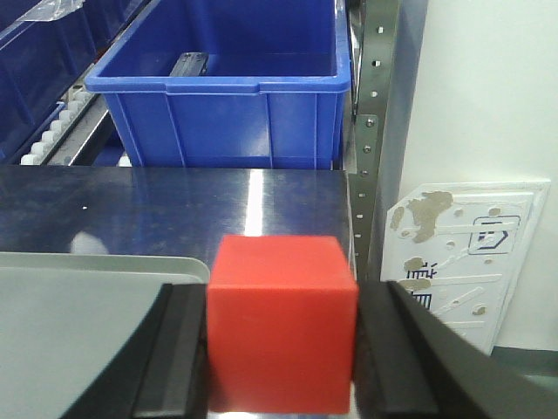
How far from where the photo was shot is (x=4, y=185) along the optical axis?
626 millimetres

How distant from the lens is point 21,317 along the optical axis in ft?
1.364

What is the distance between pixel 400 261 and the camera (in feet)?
3.177

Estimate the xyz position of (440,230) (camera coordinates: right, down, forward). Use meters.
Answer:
(0.343, 0.075, 0.923)

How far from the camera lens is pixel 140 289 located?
0.440 m

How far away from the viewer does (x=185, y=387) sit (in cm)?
8.3

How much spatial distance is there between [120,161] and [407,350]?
688mm

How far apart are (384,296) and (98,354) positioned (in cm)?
34.9

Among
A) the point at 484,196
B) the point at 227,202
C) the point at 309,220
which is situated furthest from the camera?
the point at 484,196

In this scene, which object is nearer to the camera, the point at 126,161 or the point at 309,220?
the point at 309,220

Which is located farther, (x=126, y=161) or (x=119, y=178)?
(x=126, y=161)

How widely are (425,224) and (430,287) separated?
7.14 inches

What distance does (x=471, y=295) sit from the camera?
3.347 ft

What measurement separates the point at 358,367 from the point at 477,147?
31.93 inches

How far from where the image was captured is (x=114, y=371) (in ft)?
0.266

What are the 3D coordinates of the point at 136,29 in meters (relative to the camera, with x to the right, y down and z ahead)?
(-0.229, -0.267, 0.698)

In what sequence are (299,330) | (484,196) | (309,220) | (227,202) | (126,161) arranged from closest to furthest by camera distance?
(299,330) < (309,220) < (227,202) < (126,161) < (484,196)

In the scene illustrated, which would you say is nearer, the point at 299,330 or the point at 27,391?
the point at 299,330

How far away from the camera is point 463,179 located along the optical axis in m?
0.859

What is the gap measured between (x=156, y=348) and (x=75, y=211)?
0.533 metres

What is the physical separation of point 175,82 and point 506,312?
36.92 inches

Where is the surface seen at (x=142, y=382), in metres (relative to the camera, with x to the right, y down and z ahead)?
(-0.024, 0.033, 0.077)

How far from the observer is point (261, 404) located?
4.10 inches
